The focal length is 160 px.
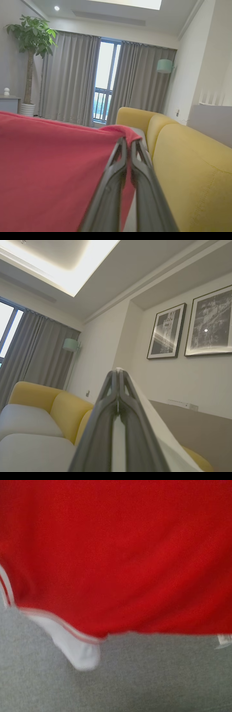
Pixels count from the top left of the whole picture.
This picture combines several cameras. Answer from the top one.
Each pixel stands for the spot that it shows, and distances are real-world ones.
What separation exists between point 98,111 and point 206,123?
3.030 m

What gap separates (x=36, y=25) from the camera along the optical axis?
118.63 inches

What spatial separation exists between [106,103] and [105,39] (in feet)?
4.754

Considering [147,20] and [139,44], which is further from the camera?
[139,44]

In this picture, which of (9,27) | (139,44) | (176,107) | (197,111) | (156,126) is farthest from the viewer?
(139,44)

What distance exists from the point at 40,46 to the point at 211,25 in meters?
2.858

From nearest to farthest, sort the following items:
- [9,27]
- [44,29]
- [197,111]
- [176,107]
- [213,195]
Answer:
[213,195]
[197,111]
[176,107]
[9,27]
[44,29]

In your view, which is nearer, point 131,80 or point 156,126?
point 156,126

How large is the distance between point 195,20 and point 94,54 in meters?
2.203

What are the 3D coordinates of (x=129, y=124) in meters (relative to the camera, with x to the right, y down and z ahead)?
(0.241, 0.145, 2.768)

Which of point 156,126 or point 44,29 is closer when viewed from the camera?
point 156,126

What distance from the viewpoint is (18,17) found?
10.009 feet

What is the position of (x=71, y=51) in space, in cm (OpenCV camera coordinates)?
(-101.9, -148.4, 386.6)

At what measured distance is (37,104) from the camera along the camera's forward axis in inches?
152.41

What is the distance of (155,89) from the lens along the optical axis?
360.5 cm

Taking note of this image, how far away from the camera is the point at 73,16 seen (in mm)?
3697

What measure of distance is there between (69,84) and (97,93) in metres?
0.676

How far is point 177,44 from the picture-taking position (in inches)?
135.18

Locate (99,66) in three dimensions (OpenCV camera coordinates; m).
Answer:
(-0.396, -1.179, 3.910)

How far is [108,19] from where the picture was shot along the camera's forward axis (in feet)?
11.596

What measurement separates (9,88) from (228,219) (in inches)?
143.46

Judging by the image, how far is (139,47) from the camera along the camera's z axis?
11.882 ft

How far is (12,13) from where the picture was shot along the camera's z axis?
2899mm
